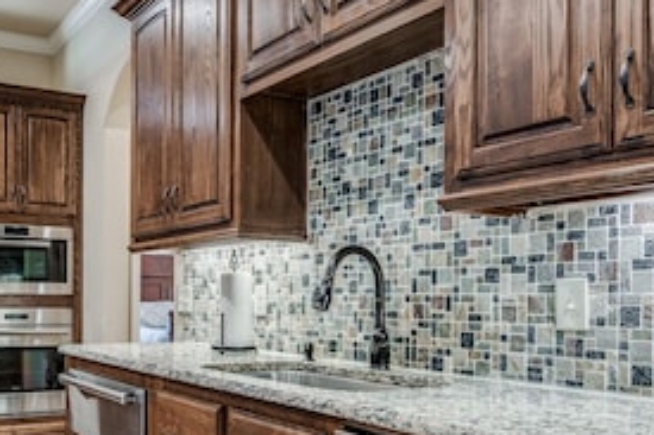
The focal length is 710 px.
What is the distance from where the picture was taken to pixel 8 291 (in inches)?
172

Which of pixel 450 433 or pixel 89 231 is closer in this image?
pixel 450 433

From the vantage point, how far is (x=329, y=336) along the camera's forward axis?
266 centimetres

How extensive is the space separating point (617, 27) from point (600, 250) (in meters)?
0.56

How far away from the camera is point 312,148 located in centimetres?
281

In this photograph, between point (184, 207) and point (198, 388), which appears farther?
point (184, 207)

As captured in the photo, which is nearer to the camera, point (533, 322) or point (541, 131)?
point (541, 131)

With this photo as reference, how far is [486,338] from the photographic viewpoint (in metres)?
2.13

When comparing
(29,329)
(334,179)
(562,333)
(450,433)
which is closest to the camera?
(450,433)

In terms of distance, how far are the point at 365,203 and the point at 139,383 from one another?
3.27ft

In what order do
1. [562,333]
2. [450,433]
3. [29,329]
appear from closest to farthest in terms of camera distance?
[450,433] < [562,333] < [29,329]

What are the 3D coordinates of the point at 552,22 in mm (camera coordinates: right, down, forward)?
(446, -393, 1683)

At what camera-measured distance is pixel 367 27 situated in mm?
2132

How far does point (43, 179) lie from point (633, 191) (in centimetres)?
389

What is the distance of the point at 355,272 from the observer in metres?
2.59

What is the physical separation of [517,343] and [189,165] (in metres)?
1.42

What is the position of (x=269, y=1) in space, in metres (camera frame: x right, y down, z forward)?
(-0.21, -0.71, 2.49)

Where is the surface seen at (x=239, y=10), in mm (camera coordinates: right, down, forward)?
(-332, -727, 2640)

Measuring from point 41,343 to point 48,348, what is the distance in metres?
0.06

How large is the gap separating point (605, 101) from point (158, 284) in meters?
5.95

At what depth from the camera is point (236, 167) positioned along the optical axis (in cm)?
264

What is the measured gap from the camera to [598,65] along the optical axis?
1.60 m

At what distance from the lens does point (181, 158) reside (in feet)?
9.48
